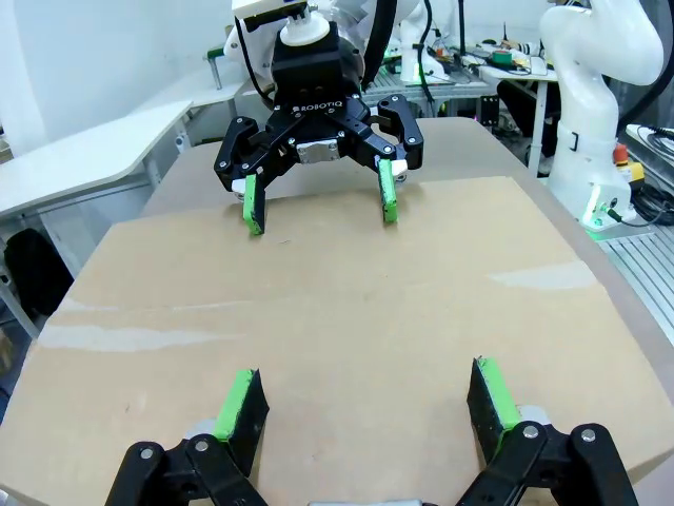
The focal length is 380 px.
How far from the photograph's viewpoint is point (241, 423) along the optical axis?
0.367ft

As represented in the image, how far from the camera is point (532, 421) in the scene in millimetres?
92

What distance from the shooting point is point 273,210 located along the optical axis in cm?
28.1

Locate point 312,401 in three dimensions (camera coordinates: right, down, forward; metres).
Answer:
(-0.010, 0.055, 0.141)

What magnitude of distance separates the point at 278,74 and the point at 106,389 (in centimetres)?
22.8

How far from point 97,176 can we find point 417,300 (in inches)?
30.95

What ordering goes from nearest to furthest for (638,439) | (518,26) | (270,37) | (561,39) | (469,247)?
(638,439)
(469,247)
(270,37)
(561,39)
(518,26)

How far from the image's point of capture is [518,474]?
2.98 inches

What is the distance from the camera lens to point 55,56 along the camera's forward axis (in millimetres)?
1241

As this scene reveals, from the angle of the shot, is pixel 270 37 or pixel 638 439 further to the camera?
pixel 270 37

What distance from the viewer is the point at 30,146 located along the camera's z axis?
1.276 meters

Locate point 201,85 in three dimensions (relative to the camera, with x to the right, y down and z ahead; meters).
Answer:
(-0.715, -0.912, 1.793)

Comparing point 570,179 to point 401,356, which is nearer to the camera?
point 401,356

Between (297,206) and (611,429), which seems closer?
(611,429)

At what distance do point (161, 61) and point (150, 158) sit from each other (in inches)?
80.95

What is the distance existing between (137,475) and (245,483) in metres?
0.031

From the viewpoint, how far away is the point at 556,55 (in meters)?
0.520

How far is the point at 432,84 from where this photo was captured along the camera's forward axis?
1477mm

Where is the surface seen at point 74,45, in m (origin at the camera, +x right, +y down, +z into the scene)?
(-1.307, -1.059, 1.362)

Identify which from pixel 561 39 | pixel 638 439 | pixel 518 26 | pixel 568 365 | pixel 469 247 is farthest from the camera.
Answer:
pixel 518 26

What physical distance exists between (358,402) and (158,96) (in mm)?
2203

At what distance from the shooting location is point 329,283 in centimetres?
20.9

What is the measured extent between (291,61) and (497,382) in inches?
9.50
